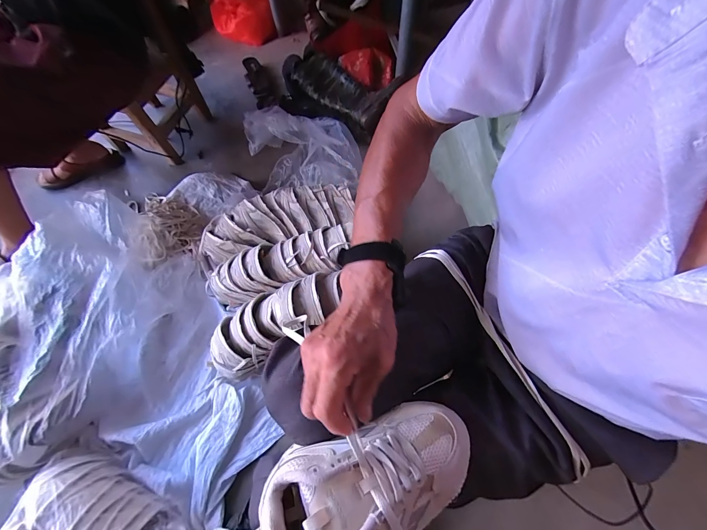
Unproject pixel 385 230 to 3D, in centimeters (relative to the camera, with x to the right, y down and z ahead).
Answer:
(3.2, -3.6, 31.8)

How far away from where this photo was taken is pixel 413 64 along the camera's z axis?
1.202 m

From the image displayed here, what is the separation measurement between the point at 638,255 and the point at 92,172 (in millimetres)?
1435

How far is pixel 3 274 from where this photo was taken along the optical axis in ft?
2.481

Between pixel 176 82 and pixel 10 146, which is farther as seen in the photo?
pixel 176 82

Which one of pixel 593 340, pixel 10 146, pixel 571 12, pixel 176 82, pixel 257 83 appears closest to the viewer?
pixel 571 12

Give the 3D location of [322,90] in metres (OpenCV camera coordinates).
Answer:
(-0.117, -0.662, 1.180)

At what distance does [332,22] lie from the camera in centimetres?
117.0

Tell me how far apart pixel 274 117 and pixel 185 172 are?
1.253ft

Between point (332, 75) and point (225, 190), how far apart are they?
1.986ft

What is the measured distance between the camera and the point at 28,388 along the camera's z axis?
0.704 metres

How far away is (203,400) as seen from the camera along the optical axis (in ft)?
2.604

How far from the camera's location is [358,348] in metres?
0.260

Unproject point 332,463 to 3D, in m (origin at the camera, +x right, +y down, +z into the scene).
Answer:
(-0.019, 0.180, 0.282)

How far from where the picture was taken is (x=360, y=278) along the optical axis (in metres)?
0.310

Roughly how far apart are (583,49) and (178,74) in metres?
1.190

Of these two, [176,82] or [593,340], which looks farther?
[176,82]

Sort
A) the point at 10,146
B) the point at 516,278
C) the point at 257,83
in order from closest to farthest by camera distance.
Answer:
the point at 516,278 → the point at 10,146 → the point at 257,83

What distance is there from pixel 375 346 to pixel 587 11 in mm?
268

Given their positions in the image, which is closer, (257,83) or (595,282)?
(595,282)

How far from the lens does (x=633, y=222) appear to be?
0.579ft

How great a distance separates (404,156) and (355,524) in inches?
13.65

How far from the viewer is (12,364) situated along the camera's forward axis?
707 mm
